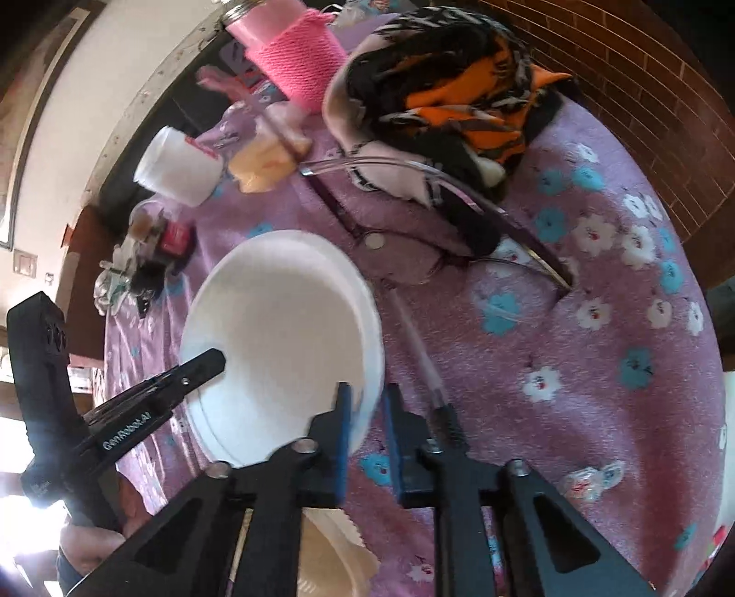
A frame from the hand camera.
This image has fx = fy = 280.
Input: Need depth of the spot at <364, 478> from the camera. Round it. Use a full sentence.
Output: The z-distance from the camera to the spot at <364, 478> is 0.16 metres.
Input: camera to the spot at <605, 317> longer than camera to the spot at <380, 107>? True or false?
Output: False.
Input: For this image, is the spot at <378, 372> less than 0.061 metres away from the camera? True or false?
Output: False.
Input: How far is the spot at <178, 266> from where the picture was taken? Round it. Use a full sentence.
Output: In this image, the depth of the spot at <178, 266> is roughly 0.29 metres.
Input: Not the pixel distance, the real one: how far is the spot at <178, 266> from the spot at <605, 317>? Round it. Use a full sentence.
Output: A straight line from the spot at <178, 266> to the spot at <605, 317> would be 0.41 metres long.
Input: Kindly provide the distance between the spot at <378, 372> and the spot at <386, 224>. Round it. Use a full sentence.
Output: Measured in 3D, the distance from the spot at <378, 372> to the spot at <386, 224> is 0.10 metres.
